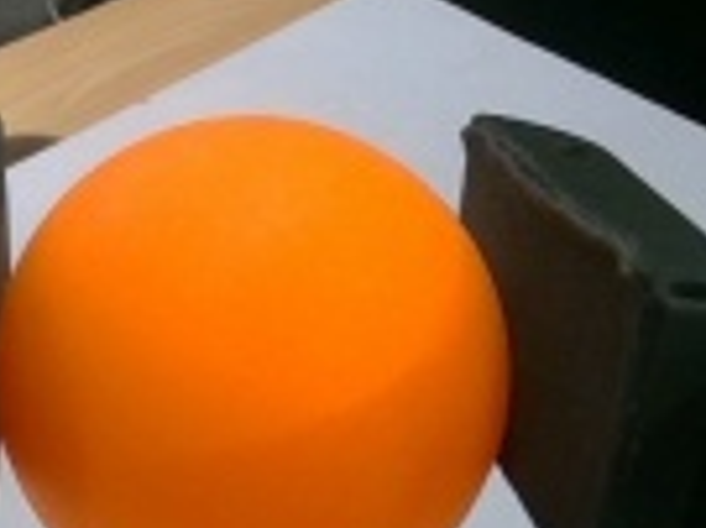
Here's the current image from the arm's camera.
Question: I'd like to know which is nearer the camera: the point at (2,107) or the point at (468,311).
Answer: the point at (468,311)

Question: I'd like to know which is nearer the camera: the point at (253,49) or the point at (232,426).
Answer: the point at (232,426)

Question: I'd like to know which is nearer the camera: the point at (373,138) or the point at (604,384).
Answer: the point at (604,384)

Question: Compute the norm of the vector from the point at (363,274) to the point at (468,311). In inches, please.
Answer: 0.4 inches

